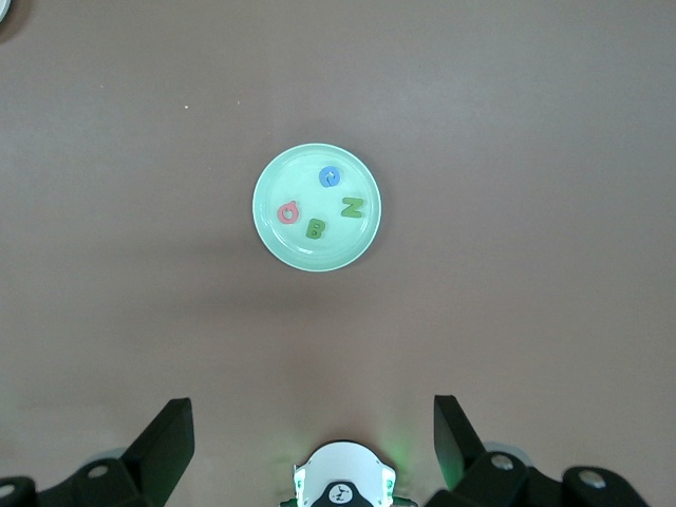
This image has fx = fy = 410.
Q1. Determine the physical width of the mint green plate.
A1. 198 mm

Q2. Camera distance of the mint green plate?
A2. 647 mm

